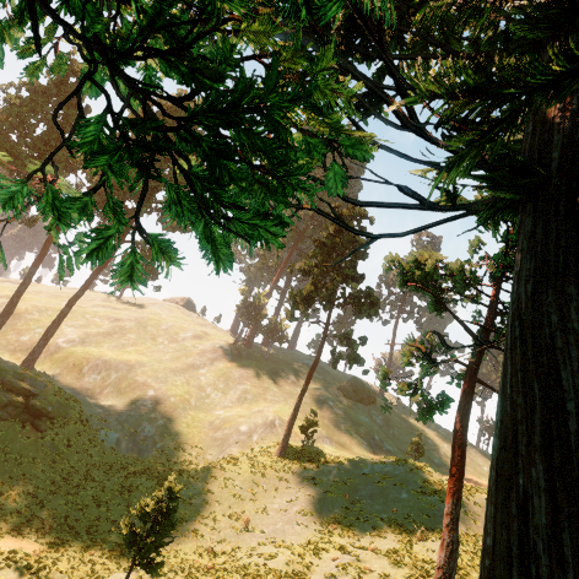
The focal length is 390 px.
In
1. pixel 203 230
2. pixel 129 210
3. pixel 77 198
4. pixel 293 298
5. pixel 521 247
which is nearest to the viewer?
pixel 77 198

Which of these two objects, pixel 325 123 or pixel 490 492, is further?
pixel 490 492

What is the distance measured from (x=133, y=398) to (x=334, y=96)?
43.6 meters

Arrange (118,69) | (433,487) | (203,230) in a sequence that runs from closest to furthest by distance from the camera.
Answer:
(118,69)
(203,230)
(433,487)

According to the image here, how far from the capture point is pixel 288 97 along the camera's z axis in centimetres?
160

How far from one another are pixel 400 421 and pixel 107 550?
148 ft

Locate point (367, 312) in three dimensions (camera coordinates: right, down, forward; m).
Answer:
(6.34, 1.70, 32.83)

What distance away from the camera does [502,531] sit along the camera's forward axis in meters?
4.32

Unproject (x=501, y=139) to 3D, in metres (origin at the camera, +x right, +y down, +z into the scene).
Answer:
(2.18, -1.57, 3.99)

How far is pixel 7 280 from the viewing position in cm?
6955

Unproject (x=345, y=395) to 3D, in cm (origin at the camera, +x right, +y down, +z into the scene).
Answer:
(779, 1469, 5772)

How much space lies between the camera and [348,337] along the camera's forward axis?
3562 centimetres

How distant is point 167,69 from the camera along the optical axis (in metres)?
2.33

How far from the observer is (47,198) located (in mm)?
1492

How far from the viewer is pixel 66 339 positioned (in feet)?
154

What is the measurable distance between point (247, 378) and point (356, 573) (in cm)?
3319

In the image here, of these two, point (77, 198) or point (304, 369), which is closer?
point (77, 198)

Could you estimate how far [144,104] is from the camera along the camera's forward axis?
1.35 m

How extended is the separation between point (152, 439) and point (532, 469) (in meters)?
36.1

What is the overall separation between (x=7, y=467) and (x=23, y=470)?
3.20 ft

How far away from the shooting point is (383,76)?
11.0 meters

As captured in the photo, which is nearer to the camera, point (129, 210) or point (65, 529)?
point (65, 529)

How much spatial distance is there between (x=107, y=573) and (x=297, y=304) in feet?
68.6
